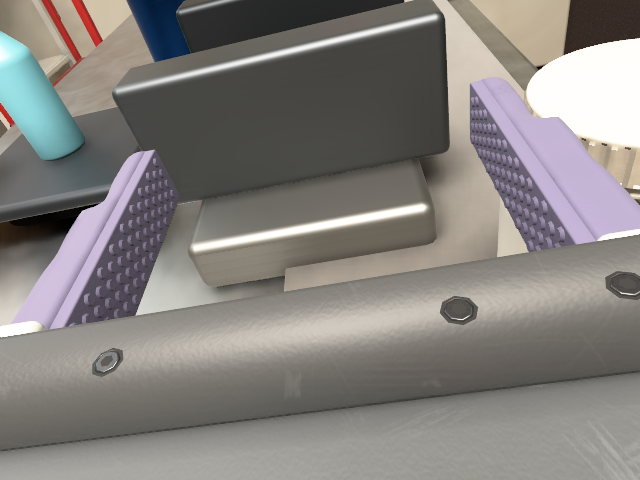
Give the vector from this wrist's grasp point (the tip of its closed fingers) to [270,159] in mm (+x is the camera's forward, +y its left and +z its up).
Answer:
(152, 30, 22)

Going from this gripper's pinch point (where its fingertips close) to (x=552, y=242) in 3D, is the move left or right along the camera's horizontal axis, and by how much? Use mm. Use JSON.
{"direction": "right", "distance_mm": 50}

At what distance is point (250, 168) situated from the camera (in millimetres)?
306

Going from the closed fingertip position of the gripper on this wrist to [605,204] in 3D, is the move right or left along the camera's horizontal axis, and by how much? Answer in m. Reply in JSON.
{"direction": "right", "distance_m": 0.056}

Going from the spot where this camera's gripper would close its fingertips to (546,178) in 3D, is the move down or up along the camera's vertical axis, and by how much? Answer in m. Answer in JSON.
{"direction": "down", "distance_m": 0.019}

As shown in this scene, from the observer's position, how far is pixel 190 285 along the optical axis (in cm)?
32.3

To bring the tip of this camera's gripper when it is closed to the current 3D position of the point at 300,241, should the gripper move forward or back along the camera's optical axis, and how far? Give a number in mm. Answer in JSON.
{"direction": "forward", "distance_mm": 133}

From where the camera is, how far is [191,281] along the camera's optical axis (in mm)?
326

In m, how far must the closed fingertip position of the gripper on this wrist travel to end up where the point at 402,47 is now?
0.139

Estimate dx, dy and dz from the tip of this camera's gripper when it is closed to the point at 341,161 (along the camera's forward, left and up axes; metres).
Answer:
(0.154, -0.017, 0.021)

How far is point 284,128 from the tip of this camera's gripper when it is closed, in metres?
0.144

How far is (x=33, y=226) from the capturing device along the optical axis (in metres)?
0.436

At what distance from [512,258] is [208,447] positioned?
0.047 metres

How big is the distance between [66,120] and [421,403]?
457 millimetres

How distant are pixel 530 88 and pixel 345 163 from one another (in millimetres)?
154

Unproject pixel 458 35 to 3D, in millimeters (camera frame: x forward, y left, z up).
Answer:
(528, -160, 237)

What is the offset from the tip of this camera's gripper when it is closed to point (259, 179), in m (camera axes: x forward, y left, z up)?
(0.162, 0.039, 0.010)

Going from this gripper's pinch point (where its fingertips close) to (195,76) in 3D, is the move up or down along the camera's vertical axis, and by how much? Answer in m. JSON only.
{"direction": "up", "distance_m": 0.064}

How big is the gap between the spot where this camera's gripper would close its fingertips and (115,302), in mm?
76

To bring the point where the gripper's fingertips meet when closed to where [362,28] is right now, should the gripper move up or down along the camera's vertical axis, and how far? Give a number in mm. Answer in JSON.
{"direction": "up", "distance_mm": 86}
